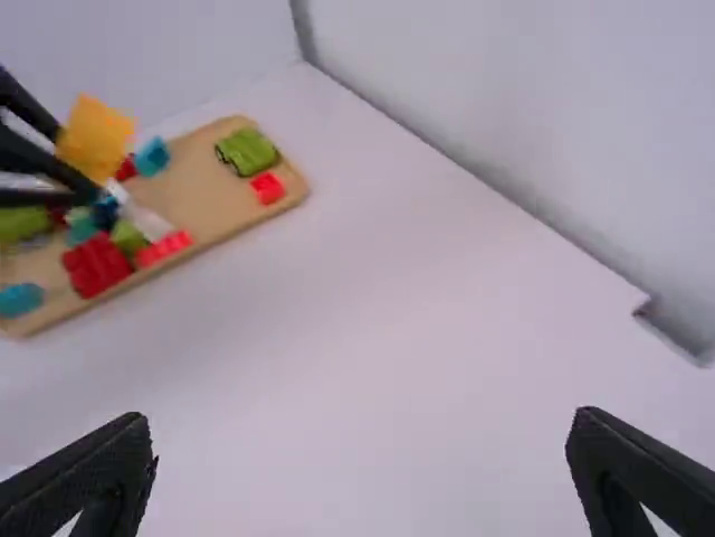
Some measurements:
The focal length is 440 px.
Question: You're looking through the wrist camera. How would you move to aim straight at the small yellow block, in centimeters? Number only. Use signs: + is right and up.
Answer: -15.5, 3.4

Question: Is the small yellow block still farther away than 40 cm along the line the tool tip is pointing?
Answer: no

